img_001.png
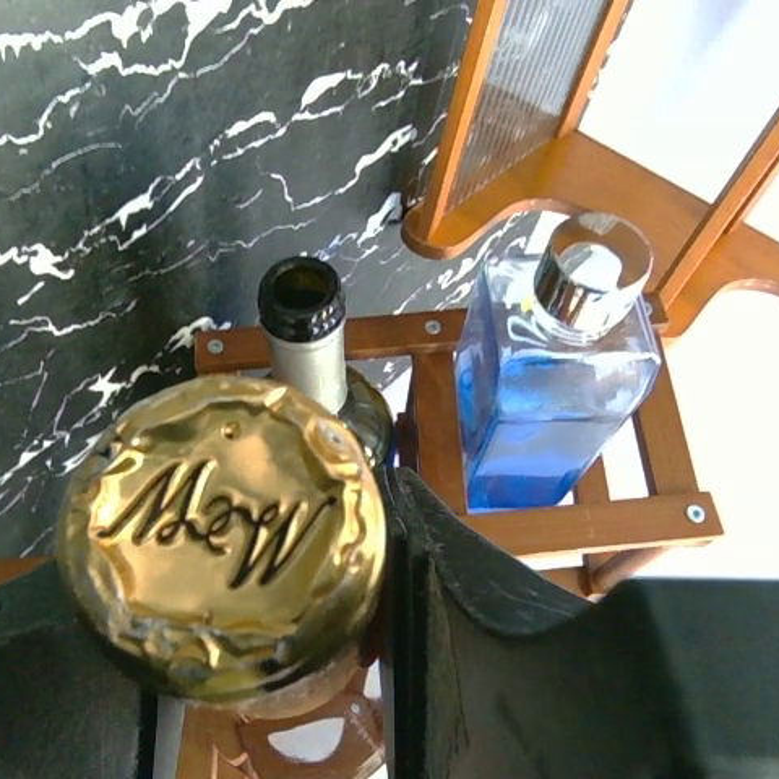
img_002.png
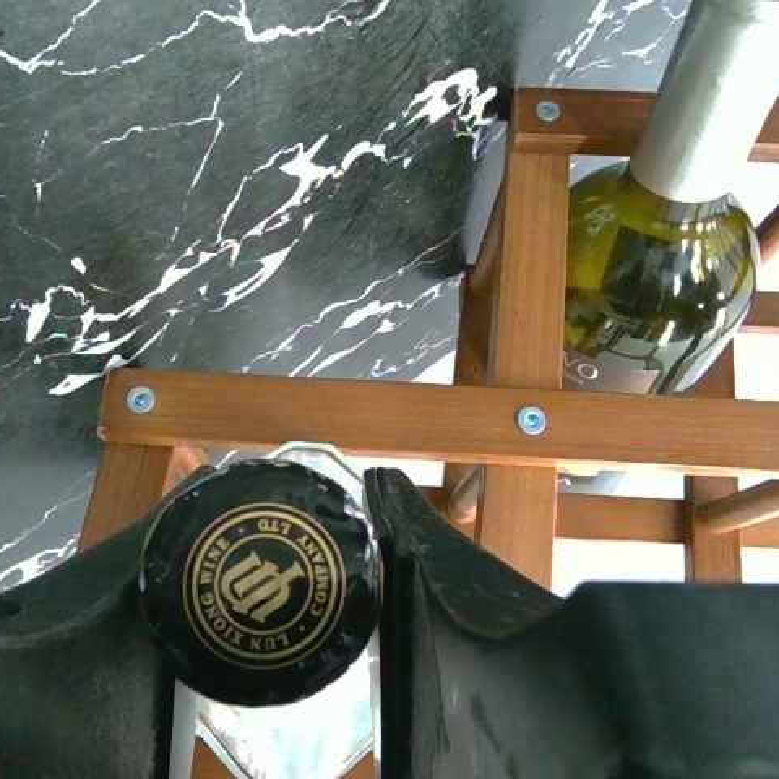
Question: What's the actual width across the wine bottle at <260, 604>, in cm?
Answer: 2.9

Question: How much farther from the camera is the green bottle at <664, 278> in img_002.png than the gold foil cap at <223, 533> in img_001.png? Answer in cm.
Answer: 14.2

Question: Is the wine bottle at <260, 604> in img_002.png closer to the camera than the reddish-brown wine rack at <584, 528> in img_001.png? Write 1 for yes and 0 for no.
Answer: 1

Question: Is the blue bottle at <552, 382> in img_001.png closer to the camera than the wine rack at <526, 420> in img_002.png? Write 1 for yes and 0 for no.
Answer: 0

